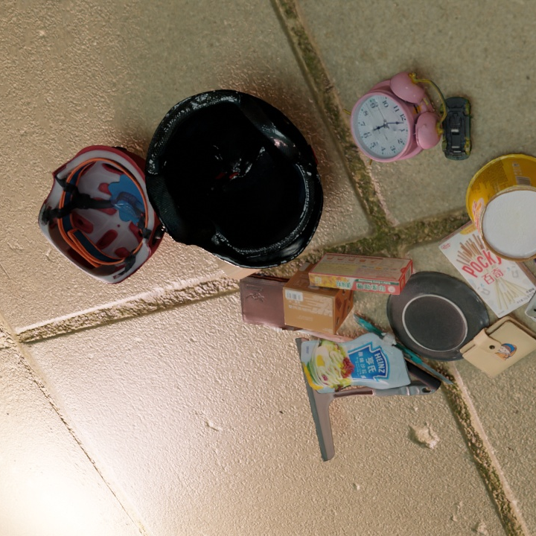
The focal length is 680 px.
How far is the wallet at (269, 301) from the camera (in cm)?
125.2
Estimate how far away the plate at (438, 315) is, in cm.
115.3
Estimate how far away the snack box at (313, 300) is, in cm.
116.8
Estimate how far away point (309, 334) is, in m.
1.254
